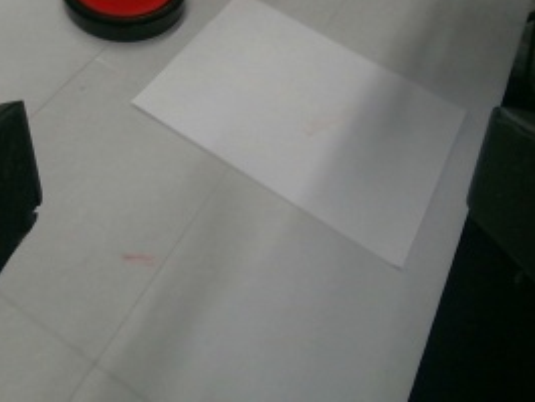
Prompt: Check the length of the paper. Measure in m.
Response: ~0.15 m

